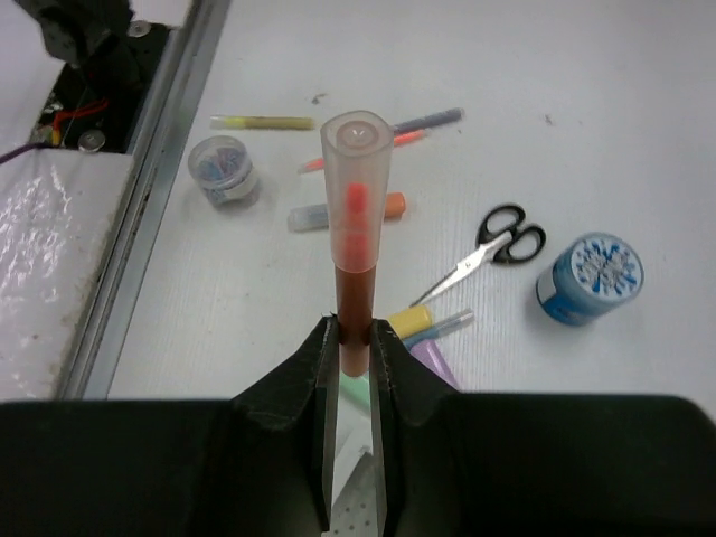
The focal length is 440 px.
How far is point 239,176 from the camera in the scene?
1.388ft

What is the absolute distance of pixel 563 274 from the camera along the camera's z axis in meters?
0.372

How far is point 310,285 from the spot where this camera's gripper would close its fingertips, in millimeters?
287

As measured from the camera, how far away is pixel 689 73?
0.535 metres

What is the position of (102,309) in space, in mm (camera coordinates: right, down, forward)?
(-247, 42, 430)

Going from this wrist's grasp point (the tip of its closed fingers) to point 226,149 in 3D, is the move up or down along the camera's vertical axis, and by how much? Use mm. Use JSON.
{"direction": "up", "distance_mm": 138}

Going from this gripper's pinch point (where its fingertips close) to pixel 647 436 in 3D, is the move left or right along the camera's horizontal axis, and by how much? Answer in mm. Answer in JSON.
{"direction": "right", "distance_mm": 21}

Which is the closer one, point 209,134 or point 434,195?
point 434,195

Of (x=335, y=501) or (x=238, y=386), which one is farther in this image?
(x=238, y=386)

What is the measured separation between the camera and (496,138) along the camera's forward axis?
1.635 ft

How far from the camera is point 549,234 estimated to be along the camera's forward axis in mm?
451

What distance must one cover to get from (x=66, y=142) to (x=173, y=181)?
14.1 centimetres

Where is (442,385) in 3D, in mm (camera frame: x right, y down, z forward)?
(18, 24, 89)

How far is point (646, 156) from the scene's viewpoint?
488mm

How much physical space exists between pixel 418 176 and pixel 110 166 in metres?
0.343

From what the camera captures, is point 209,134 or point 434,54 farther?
point 434,54

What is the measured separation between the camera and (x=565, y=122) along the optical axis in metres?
0.507

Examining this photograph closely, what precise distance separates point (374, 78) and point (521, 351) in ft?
1.172

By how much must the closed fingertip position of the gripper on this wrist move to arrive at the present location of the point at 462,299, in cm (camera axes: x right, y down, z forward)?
(10.4, 1.1, 27.6)

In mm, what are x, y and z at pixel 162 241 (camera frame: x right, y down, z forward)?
(-197, -26, 453)

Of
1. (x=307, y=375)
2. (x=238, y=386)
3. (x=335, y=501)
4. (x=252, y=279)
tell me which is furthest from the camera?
(x=252, y=279)

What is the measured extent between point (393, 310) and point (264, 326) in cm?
12.3

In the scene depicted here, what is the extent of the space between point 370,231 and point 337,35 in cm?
52.3

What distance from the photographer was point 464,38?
0.559 meters

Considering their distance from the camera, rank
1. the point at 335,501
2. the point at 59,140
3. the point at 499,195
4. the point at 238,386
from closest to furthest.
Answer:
the point at 335,501 → the point at 238,386 → the point at 499,195 → the point at 59,140

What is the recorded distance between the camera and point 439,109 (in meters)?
0.514

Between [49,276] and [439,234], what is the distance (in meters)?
0.395
